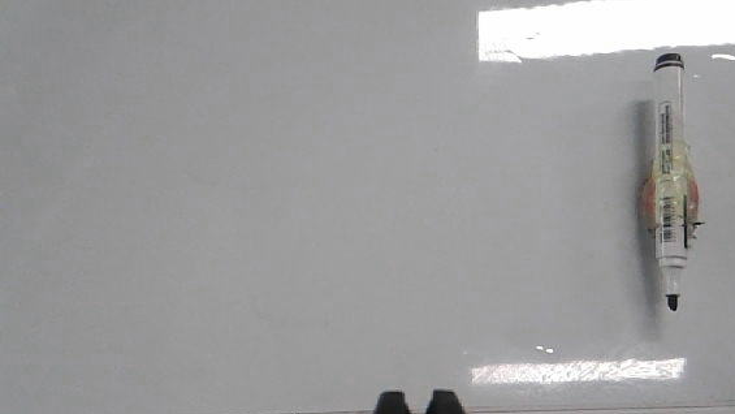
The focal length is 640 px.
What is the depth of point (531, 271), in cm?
34.4
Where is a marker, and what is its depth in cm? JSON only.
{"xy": [669, 195], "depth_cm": 33.1}
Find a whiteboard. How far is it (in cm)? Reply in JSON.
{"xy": [293, 193], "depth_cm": 35.7}
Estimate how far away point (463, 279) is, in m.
0.343
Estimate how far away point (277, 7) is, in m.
0.389
